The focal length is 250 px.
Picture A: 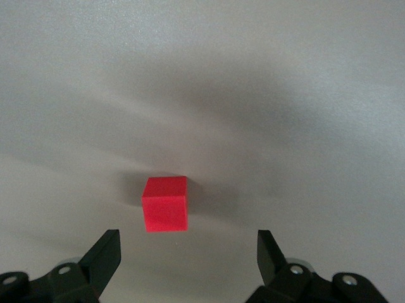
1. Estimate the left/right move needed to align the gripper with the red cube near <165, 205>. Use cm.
Left by 2.1 centimeters.
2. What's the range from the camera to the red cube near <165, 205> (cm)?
19.6 centimeters.
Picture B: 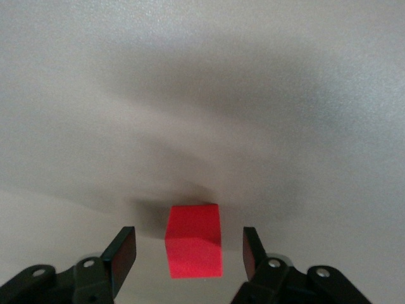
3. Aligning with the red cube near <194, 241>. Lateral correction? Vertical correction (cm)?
Right by 0.5 centimeters, up by 1.3 centimeters.
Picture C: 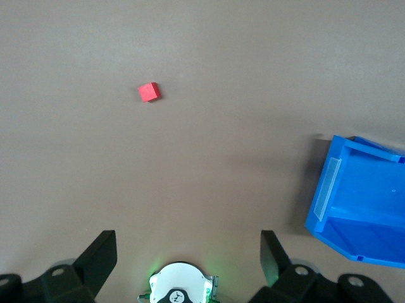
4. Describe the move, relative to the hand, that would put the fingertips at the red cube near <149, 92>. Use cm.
Left by 11.4 centimeters, up by 16.6 centimeters, forward by 40.1 centimeters.
